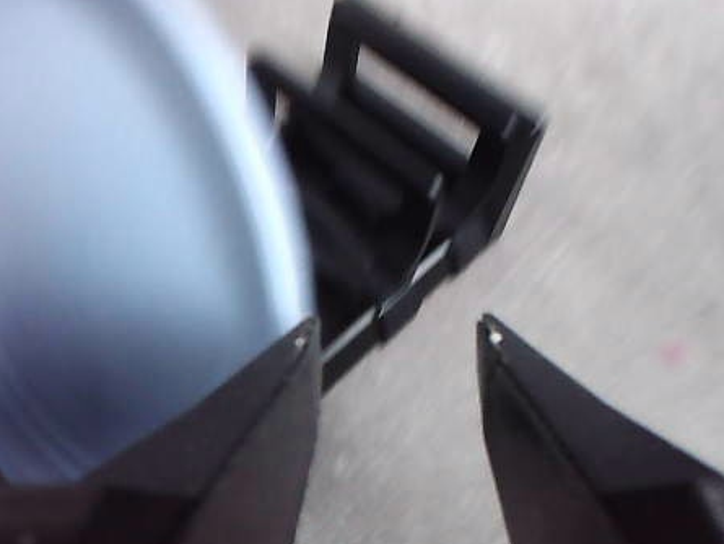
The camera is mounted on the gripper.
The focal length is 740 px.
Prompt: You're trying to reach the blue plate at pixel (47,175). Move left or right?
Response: Left

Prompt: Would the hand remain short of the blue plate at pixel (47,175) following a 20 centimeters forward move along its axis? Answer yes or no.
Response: No

